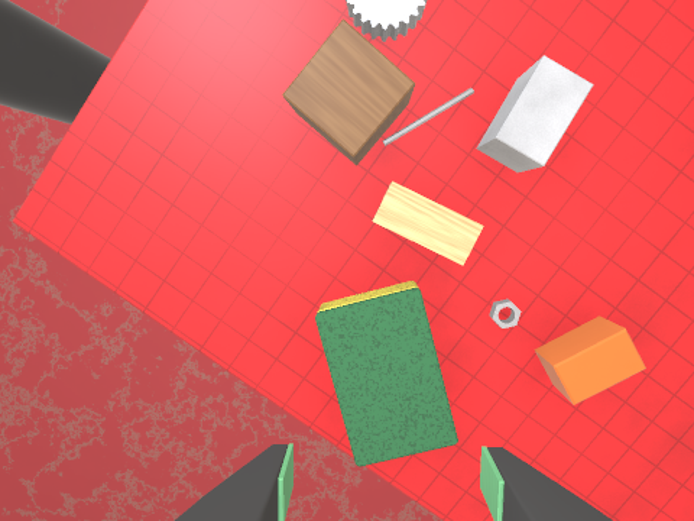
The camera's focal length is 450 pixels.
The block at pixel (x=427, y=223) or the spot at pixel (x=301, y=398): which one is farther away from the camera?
spot at pixel (x=301, y=398)
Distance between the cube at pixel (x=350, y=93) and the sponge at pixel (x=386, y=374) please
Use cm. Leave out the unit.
16.0
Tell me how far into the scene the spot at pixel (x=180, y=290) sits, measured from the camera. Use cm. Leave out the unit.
30.3
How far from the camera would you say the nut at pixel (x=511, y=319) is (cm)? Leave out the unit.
28.8
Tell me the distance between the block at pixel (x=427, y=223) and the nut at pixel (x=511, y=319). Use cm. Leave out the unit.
8.7
